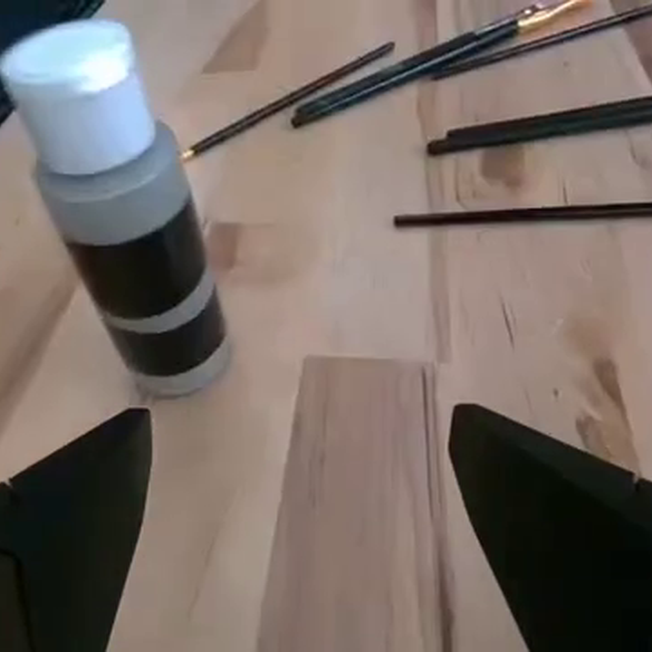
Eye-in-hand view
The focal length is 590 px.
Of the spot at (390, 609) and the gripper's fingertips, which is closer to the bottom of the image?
The spot at (390, 609).
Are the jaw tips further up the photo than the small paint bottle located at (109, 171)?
No.
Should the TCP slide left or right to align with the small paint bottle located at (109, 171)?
Left.
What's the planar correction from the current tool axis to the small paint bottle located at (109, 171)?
Left by 4.2 centimetres / up by 4.2 centimetres.
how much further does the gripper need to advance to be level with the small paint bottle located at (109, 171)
3.6 centimetres.
